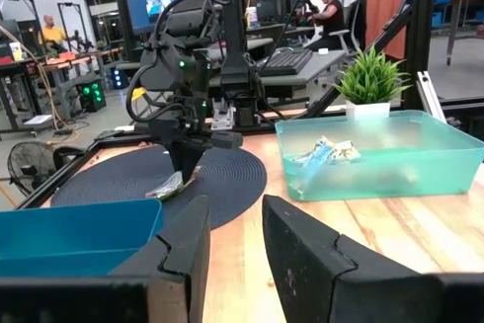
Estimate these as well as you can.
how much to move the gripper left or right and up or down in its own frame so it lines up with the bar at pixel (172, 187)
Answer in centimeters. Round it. 6 cm left / 18 cm down
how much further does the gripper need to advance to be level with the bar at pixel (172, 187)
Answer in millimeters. About 371 mm
